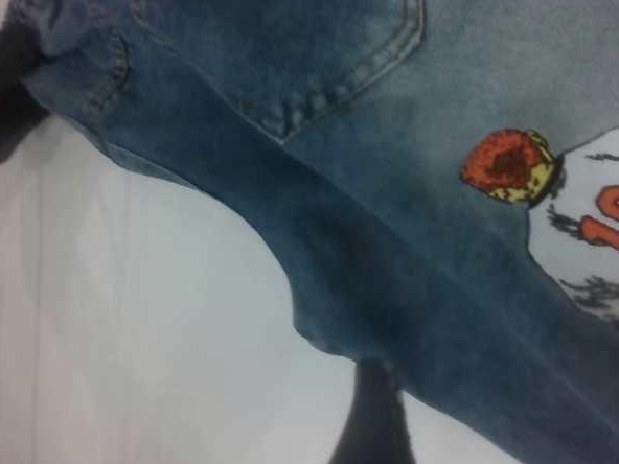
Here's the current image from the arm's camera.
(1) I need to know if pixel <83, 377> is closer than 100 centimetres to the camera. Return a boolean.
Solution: True
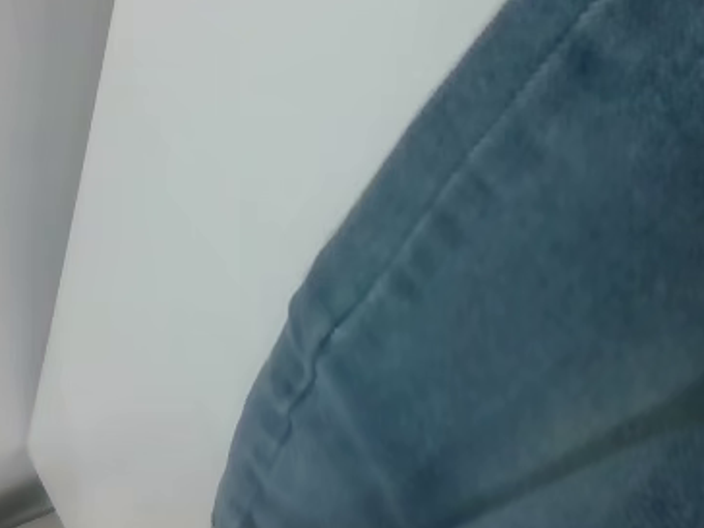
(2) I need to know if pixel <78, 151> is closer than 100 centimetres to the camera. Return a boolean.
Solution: True
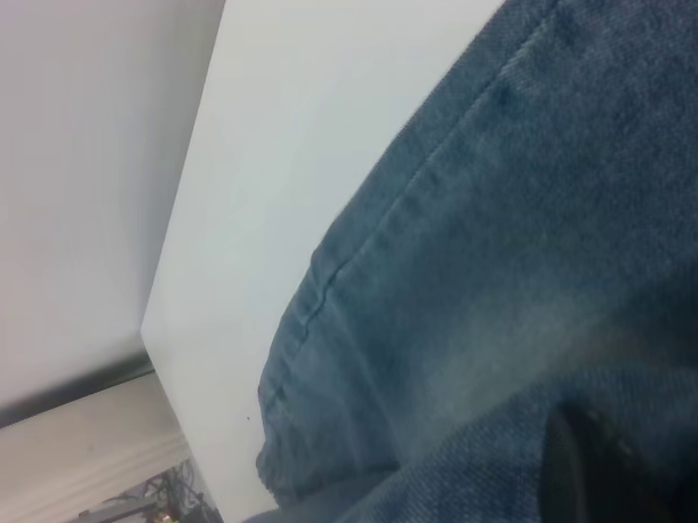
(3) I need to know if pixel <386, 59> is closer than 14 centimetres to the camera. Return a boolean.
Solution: False
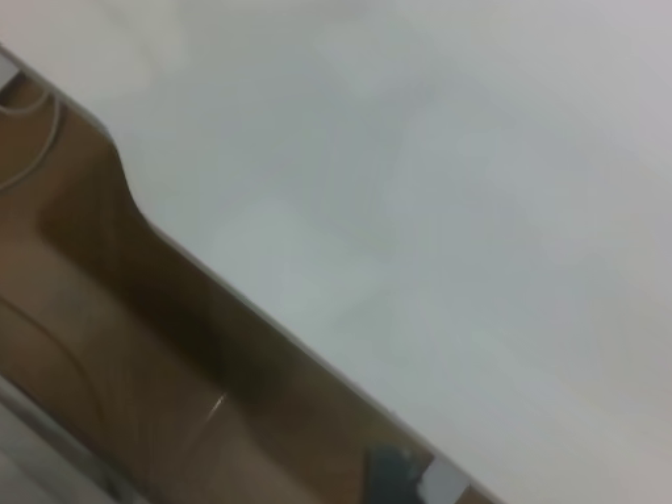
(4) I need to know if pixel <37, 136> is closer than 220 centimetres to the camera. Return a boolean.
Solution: True
